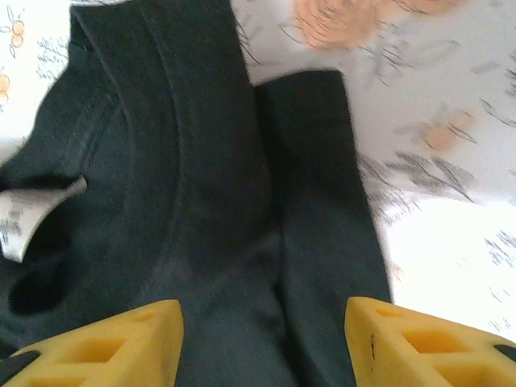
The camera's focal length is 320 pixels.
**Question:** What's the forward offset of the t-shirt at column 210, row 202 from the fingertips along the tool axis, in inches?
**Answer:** That'd be 1.7 in.

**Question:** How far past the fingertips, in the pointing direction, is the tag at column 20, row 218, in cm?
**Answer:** 4.4 cm from the fingertips.

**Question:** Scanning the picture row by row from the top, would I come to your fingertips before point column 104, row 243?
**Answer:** No.

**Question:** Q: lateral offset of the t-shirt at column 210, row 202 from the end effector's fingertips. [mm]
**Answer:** Maybe 21 mm left.

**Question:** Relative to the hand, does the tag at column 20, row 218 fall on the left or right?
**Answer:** I'd say left.

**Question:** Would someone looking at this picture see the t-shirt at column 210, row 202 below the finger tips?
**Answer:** No.

